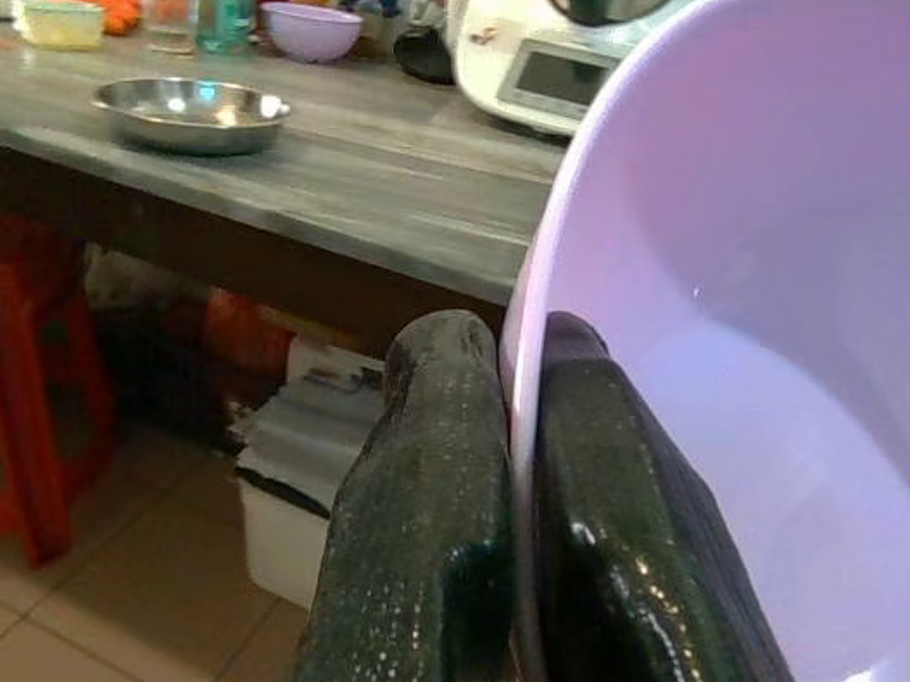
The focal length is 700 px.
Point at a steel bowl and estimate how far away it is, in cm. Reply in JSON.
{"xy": [180, 128], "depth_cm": 51.9}
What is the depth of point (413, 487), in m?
0.060
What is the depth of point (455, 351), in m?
0.078
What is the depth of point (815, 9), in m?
0.097
